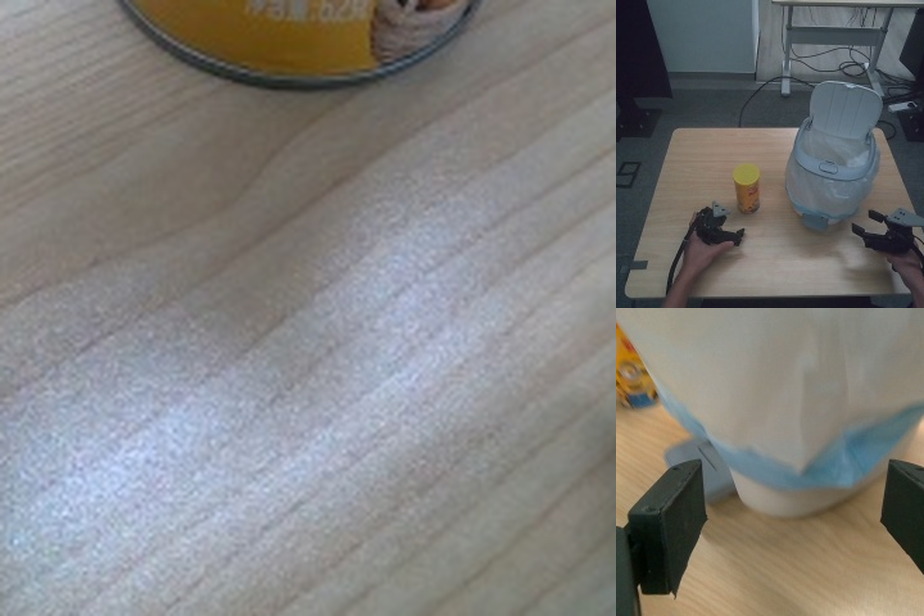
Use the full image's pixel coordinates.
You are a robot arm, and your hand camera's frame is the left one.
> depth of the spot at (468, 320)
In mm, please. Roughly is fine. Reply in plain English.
I'd estimate 109 millimetres.
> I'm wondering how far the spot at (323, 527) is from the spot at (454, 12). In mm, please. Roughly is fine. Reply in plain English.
My estimate is 83 millimetres.
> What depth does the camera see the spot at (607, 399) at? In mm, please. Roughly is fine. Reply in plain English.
106 millimetres from the camera.
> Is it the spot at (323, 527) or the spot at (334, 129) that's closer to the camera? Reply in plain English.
The spot at (323, 527), it seems.
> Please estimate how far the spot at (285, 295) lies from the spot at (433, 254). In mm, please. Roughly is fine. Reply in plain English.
About 23 millimetres apart.
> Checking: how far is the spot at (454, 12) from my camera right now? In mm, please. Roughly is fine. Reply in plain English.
I'd say 124 millimetres.
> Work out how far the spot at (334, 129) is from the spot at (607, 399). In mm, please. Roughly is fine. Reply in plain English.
I get 56 millimetres.
